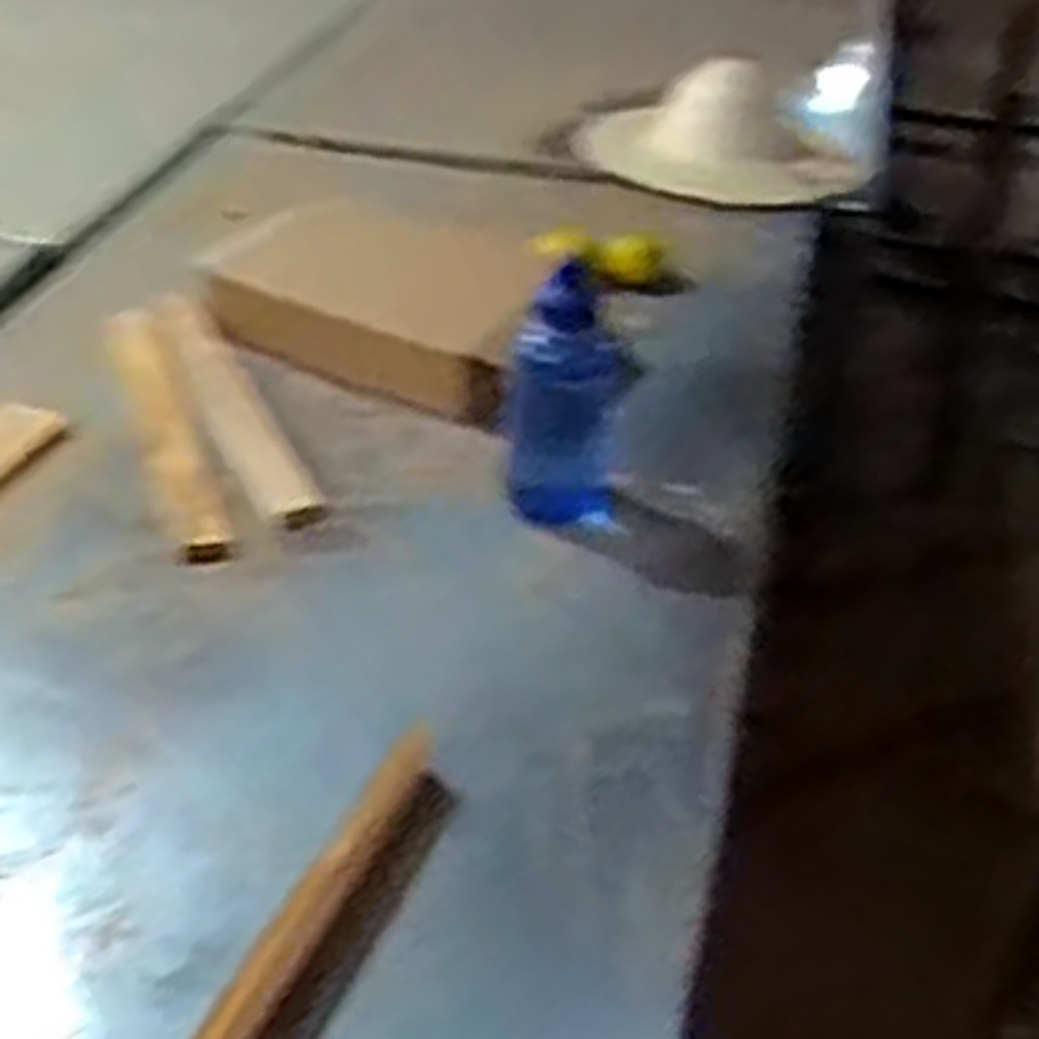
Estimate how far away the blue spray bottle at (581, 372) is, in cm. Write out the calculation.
Opposite edges: (588, 243), (554, 528)
Actual size ≈ 27.7 cm
Size in pixels = √((588 - 554)² + (528 - 243)²) = 287 px
Focal length ≈ 1500 px
Distance = focal length · actual size / size in pixels = 1500 · 27.7 / 287 = 144.8 cm
